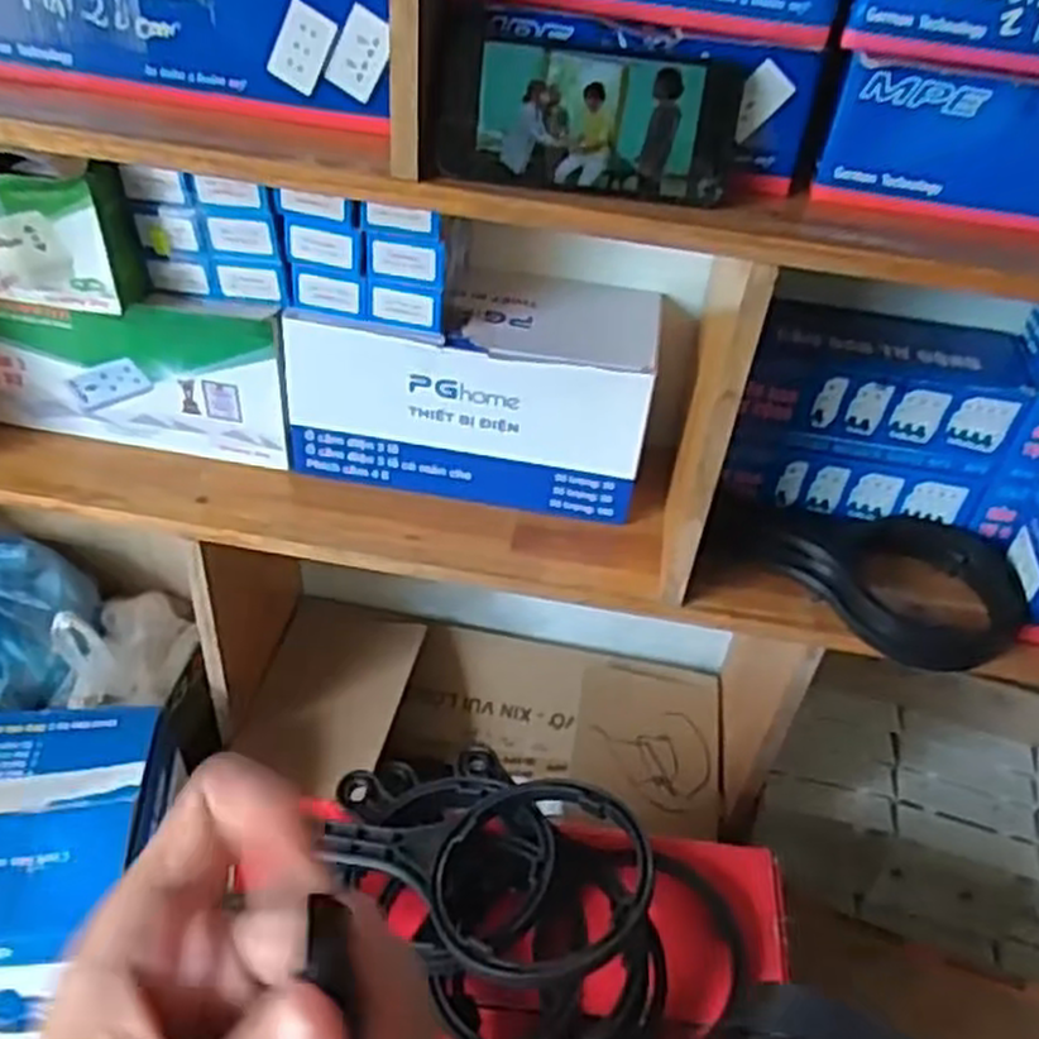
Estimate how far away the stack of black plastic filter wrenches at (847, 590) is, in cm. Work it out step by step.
Edges: (715, 552), (1029, 617)
True size: about 25.5 cm
Size in pixels = sqrt((1029 - 715)^2 + (617 - 552)^2) = 321 px
Focal length: about 960 px
Depth = focal length * true size / size in pixels = 960 * 25.5 / 321 = 76.3 cm
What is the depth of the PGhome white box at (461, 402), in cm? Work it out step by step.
Edges: (282, 356), (651, 409)
True size: about 30.6 cm
Size in pixels = sqrt((651 - 282)^2 + (409 - 356)^2) = 373 px
Depth = focal length * true size / size in pixels = 960 * 30.6 / 373 = 78.8 cm
